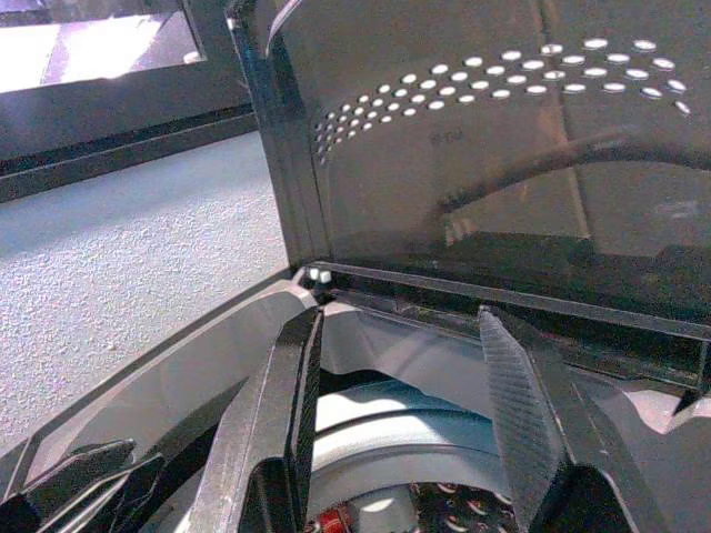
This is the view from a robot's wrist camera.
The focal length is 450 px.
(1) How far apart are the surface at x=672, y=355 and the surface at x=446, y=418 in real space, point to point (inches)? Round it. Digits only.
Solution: 9
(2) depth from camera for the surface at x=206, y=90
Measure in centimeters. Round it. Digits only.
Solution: 55
